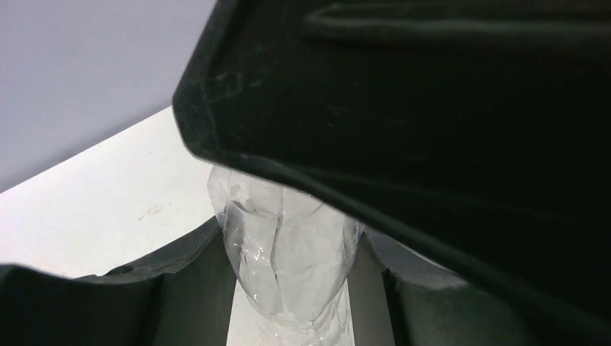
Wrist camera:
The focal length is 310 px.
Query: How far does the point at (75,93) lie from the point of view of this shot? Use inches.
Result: 20.4 inches
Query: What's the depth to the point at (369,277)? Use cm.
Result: 9.0 centimeters
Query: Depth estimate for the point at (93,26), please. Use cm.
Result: 48.5 centimeters
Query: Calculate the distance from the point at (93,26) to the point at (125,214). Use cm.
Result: 30.1 centimeters
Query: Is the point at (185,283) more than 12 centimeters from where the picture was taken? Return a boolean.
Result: false
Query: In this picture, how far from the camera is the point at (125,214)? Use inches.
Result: 19.4 inches
